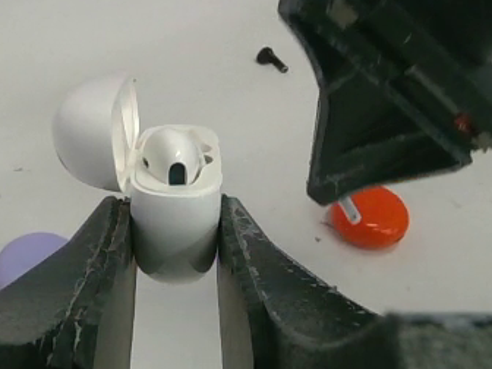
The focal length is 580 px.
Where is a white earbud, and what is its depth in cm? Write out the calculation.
Location: (173, 158)
Edge pixels: (142, 156), (202, 156)
Apparent size = 202 − 142 = 60 px
Actual size ≈ 1.3 cm
Depth = focal length × actual size ÷ apparent size = 580 × 1.3 ÷ 60 = 12.6 cm
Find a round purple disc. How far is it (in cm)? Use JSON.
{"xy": [31, 249], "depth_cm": 32.5}
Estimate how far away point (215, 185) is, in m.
0.124
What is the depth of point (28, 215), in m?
0.370
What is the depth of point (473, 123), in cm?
21.1
